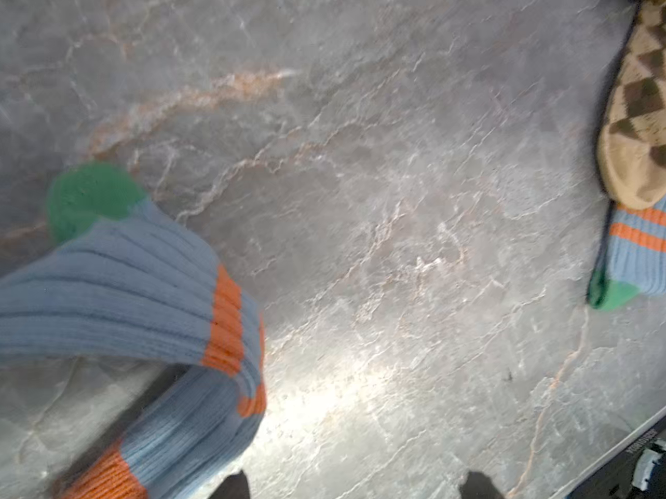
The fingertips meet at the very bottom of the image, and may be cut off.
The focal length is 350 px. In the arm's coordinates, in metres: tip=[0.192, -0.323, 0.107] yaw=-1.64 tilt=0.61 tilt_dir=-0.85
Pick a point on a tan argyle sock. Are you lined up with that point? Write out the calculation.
Tan argyle sock: at (648, 113)
Spot straight below the gripper: (268, 396)
Error right in the image ≈ 0.280 m
Error up in the image ≈ 0.168 m
Image right, in the arm's axes = (cos(yaw), sin(yaw)) = (cos(-1.64), sin(-1.64)) = (-0.069, -0.998)
Image up, in the arm's axes = (-sin(yaw), cos(yaw)) = (0.998, -0.069)
Move = error right * image right + error up * image up = 0.280 * (-0.069, -0.998) + 0.168 * (0.998, -0.069) = (0.148, -0.291) m
Goal = tip + move = (0.192, -0.323) + (0.148, -0.291) = (0.340, -0.614) m
Distance to move = sqrt(0.148^2 + (-0.291)^2) = 0.326 m
Lined up (within 0.02 m)? 0.326 >= 0.02, so no
